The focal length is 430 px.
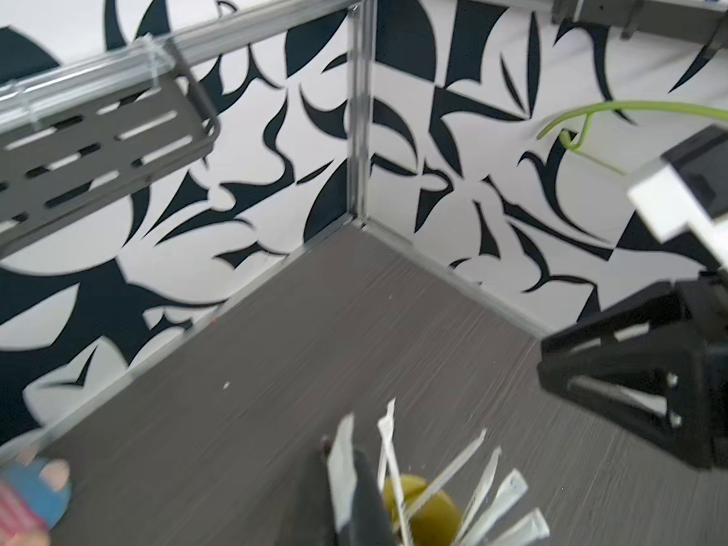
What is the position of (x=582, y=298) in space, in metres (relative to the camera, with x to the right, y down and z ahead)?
(0.349, 0.035, 0.730)

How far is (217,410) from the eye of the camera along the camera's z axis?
24.20 inches

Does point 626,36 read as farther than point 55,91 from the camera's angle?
Yes

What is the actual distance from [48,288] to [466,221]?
26.00 inches

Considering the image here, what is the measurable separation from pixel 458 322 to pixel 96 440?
56.9 centimetres

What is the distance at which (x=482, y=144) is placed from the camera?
696mm

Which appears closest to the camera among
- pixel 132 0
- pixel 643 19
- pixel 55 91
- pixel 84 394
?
pixel 55 91

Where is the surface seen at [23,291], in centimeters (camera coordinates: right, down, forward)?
(-41.0, 2.1, 48.1)

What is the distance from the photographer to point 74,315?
54.2 cm

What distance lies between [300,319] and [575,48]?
53.8 cm

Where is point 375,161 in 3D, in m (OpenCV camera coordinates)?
(0.022, -0.217, 0.866)

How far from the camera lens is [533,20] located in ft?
1.822

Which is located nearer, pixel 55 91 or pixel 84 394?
pixel 55 91

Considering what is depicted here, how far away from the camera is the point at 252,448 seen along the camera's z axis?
583 millimetres

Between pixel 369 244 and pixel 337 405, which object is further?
pixel 369 244

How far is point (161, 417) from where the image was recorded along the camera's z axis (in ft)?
1.978

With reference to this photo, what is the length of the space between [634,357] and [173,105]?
0.485m

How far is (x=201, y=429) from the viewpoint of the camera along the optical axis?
0.595 meters

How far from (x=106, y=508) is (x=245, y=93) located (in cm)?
54.5

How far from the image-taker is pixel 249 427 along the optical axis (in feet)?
1.974

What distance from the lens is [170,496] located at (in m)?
0.538

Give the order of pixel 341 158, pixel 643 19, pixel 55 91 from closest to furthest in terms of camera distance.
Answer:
pixel 55 91
pixel 643 19
pixel 341 158

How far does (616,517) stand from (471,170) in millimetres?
484
